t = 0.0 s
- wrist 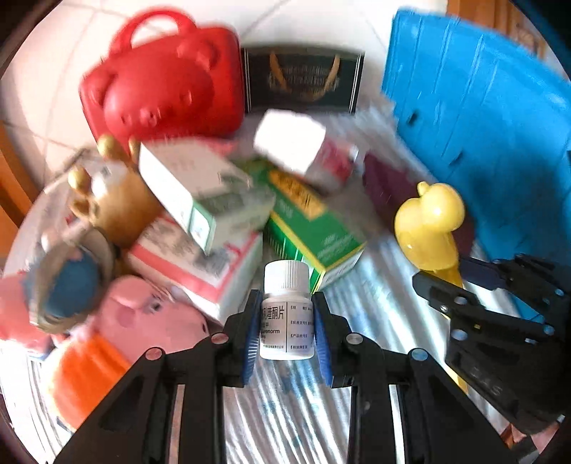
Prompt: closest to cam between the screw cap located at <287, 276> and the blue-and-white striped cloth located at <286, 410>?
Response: screw cap

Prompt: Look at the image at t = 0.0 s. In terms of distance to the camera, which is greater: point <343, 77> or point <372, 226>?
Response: point <343, 77>

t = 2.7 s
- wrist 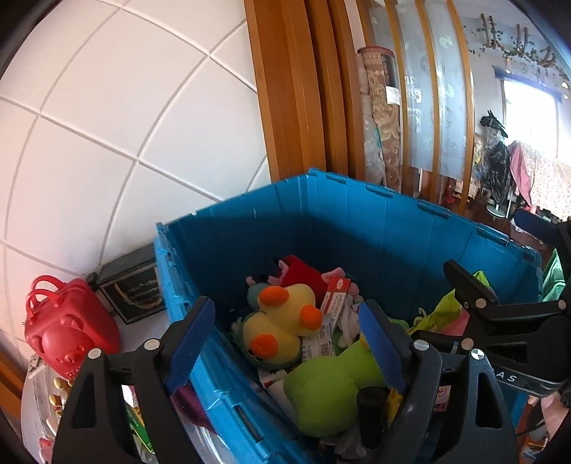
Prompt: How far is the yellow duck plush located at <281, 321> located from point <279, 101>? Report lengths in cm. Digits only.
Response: 65

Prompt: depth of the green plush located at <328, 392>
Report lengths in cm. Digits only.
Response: 22

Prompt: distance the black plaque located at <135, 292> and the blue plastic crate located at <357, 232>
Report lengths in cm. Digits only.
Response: 60

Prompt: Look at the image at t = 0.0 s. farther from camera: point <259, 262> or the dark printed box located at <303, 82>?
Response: dark printed box located at <303, 82>

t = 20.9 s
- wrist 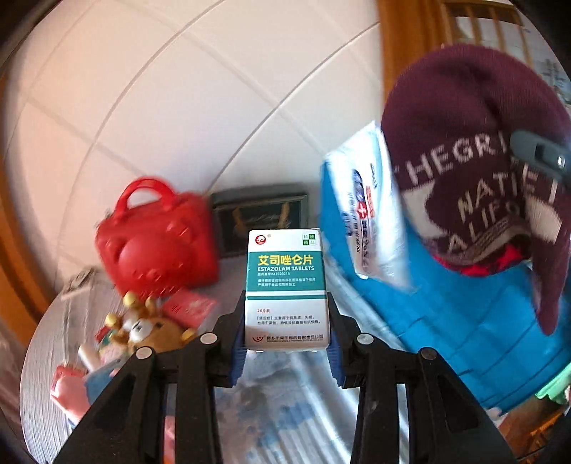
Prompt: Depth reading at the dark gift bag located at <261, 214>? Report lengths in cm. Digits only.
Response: 59

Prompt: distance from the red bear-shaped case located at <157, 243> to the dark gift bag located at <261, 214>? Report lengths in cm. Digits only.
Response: 29

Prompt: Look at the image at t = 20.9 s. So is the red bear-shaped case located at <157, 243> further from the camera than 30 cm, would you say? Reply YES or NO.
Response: YES.

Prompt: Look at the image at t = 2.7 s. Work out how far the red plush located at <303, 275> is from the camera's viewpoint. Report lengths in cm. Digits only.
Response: 44

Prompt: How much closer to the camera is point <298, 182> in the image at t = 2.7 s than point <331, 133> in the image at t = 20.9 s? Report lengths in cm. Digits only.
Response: 18

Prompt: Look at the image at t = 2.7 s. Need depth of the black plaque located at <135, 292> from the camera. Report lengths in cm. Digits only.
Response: 50

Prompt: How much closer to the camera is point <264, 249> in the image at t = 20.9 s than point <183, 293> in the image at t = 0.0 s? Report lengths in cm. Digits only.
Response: 9

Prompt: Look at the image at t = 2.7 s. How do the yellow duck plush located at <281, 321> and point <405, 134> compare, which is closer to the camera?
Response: yellow duck plush located at <281, 321>

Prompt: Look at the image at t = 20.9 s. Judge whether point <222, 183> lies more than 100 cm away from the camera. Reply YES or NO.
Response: NO.

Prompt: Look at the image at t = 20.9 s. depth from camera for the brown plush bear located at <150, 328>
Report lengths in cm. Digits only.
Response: 31

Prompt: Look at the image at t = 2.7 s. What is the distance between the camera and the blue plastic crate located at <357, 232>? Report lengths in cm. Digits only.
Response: 46

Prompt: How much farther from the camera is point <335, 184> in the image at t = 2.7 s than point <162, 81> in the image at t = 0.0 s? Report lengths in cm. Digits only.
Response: 22

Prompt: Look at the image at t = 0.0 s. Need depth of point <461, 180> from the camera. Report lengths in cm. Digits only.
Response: 21

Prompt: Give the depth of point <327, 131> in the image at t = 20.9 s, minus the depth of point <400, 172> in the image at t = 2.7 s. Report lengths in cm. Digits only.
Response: -40

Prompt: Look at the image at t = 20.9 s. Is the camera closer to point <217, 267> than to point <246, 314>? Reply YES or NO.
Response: NO.

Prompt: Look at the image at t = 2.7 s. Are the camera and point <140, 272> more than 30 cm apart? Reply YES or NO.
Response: YES.

